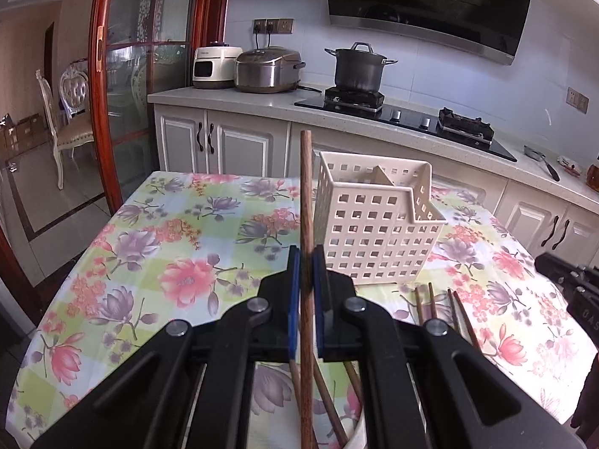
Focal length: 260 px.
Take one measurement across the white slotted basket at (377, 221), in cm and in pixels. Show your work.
Physical size: about 16.0 cm
Edges: (374, 283), (386, 157)
Size in pixels = sqrt((386 - 374)^2 + (283 - 157)^2) = 127 px
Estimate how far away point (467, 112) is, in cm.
109.1
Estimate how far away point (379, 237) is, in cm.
27.6
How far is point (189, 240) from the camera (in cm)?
36.0
